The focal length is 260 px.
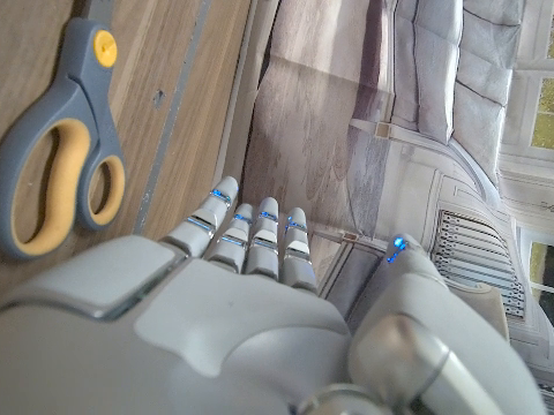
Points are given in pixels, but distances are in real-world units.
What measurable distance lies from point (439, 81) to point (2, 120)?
628 mm

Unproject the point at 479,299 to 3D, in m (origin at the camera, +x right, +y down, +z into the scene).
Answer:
(0.346, 0.145, 0.402)

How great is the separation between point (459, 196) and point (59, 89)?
1.682 ft

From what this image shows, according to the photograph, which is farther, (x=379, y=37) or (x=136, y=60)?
(x=379, y=37)

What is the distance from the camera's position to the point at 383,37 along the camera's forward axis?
0.49m

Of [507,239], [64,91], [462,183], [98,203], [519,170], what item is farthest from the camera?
[519,170]

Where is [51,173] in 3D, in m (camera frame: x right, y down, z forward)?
(-0.119, -0.017, 0.149)

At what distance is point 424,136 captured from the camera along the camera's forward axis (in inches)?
17.02

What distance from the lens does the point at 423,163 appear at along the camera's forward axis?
425mm

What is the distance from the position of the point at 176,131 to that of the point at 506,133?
682 millimetres

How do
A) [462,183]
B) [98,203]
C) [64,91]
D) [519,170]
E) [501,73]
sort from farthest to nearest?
[501,73] → [519,170] → [462,183] → [98,203] → [64,91]

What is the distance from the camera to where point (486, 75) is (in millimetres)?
557

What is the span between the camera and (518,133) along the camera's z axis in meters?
0.53

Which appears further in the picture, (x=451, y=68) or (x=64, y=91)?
(x=451, y=68)

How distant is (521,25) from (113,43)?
33.35 inches

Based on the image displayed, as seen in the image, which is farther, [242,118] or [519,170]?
[519,170]

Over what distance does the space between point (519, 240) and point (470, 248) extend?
21.9cm

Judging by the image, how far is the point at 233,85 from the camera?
454mm

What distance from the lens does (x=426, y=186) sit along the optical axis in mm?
419

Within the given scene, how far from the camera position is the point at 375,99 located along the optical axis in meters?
0.44

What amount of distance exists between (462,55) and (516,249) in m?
0.41

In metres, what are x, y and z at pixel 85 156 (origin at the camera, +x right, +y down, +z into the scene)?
(-0.107, -0.027, 0.156)

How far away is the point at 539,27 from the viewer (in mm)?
550
